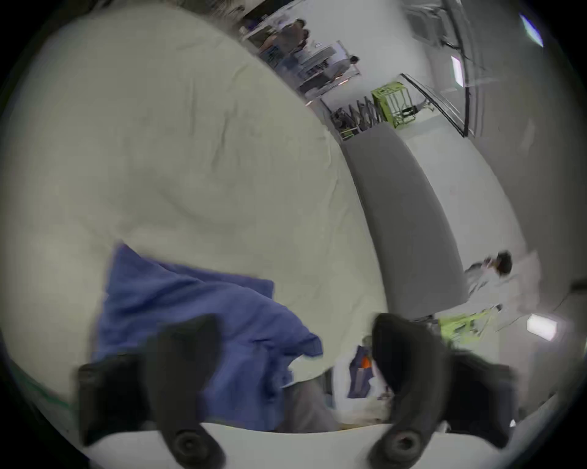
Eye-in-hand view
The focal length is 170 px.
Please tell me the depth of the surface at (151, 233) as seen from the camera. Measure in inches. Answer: 7 in
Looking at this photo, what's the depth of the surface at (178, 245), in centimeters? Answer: 20 cm
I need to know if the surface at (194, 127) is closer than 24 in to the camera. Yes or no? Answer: Yes
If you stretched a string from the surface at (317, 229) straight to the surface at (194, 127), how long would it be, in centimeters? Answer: 41 cm
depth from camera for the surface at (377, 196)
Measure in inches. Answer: 43 in
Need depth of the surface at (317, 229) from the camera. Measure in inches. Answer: 20 in
